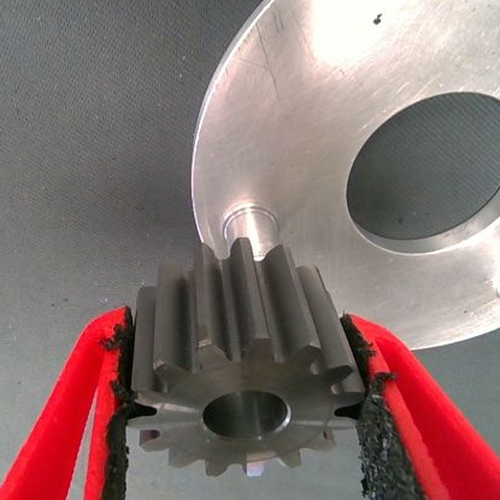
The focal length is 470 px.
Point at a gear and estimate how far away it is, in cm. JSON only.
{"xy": [247, 372], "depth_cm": 7.4}
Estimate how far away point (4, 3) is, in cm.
11.1
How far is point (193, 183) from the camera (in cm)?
13.0
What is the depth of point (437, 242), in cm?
14.6
